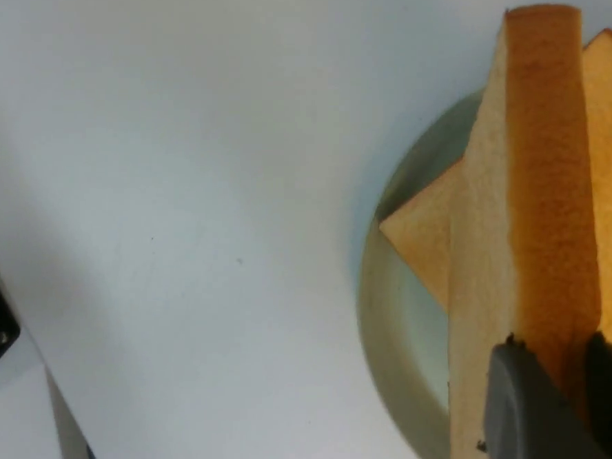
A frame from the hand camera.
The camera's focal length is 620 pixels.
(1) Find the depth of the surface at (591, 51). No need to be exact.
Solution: 23 cm
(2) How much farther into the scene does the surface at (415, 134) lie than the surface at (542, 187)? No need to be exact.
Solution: 16 cm
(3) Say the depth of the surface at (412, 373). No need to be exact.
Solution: 28 cm
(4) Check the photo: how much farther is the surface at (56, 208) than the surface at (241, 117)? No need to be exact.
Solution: 6 cm
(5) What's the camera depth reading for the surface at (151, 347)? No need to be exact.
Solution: 35 cm
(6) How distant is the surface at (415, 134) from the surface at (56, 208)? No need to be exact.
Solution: 23 cm
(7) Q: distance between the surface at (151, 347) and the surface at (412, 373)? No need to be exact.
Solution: 15 cm
